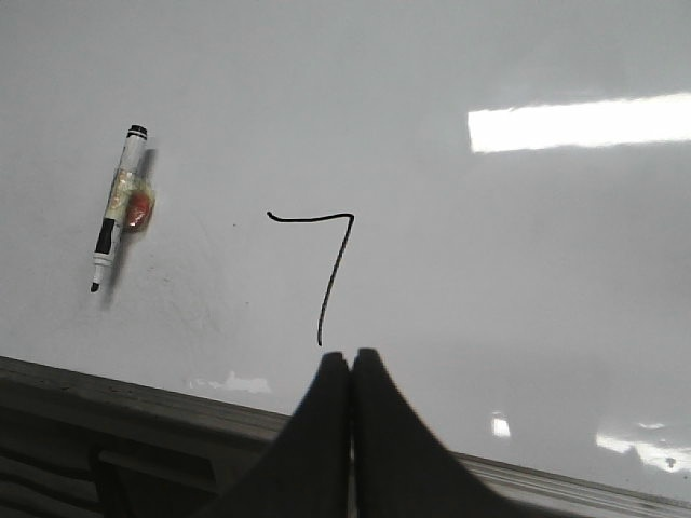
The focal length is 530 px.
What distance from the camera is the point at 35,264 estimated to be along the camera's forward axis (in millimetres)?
467

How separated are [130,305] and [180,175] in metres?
0.111

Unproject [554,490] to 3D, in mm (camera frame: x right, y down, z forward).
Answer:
(106, 126, 277)

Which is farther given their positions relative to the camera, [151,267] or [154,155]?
[154,155]

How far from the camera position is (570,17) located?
1.122 ft

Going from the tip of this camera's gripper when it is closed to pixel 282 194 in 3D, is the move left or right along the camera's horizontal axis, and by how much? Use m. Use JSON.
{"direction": "left", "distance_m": 0.051}

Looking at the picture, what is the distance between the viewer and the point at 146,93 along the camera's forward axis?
0.468m

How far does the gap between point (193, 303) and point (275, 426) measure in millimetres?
114

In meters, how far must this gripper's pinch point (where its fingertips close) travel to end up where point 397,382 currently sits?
0.215

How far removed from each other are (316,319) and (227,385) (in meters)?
0.079

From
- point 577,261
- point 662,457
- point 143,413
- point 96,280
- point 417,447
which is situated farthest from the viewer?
point 96,280

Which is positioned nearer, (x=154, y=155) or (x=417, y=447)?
(x=417, y=447)

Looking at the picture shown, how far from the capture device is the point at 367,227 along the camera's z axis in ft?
1.178

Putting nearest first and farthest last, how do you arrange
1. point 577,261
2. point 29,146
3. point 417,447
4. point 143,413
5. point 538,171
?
point 417,447 → point 577,261 → point 538,171 → point 143,413 → point 29,146

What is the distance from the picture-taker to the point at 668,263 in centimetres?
28.7

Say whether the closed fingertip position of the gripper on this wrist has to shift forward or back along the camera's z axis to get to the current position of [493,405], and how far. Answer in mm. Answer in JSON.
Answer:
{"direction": "forward", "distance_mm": 183}

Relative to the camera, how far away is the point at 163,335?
0.398 metres

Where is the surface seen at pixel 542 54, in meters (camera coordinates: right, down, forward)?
(0.124, -0.125, 0.343)

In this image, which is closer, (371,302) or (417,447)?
(417,447)

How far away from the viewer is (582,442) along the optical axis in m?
0.279

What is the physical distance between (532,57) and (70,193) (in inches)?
15.51

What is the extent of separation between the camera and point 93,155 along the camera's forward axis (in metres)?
0.472

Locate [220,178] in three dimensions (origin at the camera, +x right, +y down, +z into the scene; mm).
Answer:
(-102, -54, 417)

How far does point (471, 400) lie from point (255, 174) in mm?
226

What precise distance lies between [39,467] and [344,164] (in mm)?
471

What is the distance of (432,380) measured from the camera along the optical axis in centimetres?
31.7

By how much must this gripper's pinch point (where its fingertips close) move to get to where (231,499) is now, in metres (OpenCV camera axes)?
(-0.015, -0.001, -0.052)
